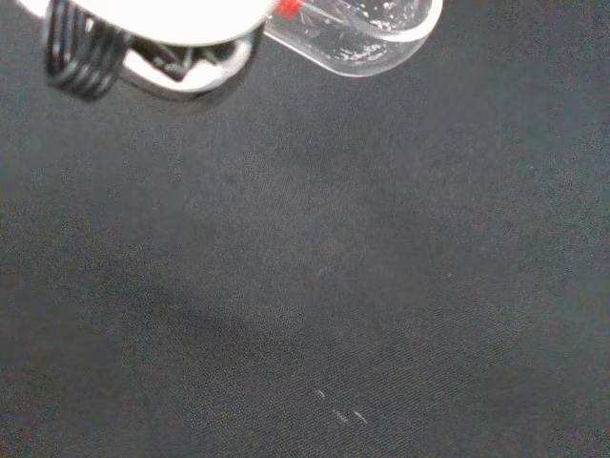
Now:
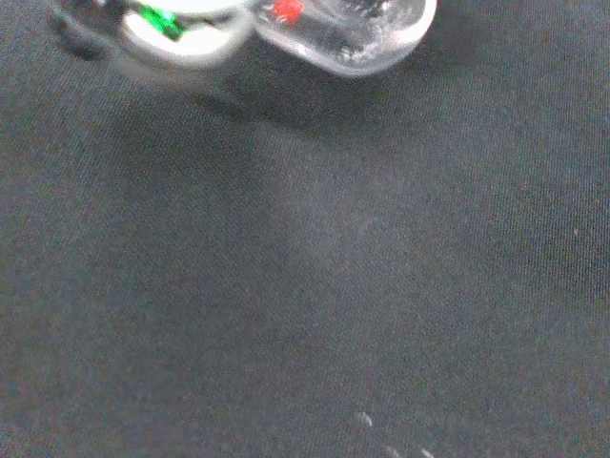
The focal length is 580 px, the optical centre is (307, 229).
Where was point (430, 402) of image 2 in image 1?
[362, 379]
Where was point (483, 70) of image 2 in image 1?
[398, 161]
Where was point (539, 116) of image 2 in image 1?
[434, 193]
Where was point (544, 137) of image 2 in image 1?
[437, 207]
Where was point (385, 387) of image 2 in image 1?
[334, 371]
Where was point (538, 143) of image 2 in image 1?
[432, 211]
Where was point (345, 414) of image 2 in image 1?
[310, 388]
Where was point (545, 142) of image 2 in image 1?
[437, 211]
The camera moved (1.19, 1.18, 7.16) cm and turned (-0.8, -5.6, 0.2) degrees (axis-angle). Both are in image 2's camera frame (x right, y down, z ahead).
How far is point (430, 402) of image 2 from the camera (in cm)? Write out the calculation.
Match in image 1: (362, 379)
Lens distortion: small
Corrected for the turn = (362, 379) rotated by (0.8, 5.6, -0.2) degrees = (420, 372)
Parallax in y = 372 - 402 = -30 px
Pixels from centre = 372 - 229 = 143 px
Depth = (focal length * move down - pixels from centre * move ahead) / parallax = (580 * 1.18 - 143 * 7.16) / (-30) = (684.4 - 1023.88) / (-30) = -339.48 / (-30) = 11.3 cm
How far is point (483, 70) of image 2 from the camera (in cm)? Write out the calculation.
Match in image 1: (398, 161)
Lens distortion: small
Corrected for the turn = (398, 161) rotated by (0.8, 5.6, -0.2) degrees = (457, 151)
Parallax in y = 151 - 70 = 81 px
Pixels from centre = 151 - 229 = -78 px
Depth = (focal length * move down - pixels from centre * move ahead) / parallax = (580 * 1.18 - (-78) * 7.16) / 81 = (684.4 - (-558.48)) / 81 = 1242.88 / 81 = 15.3 cm
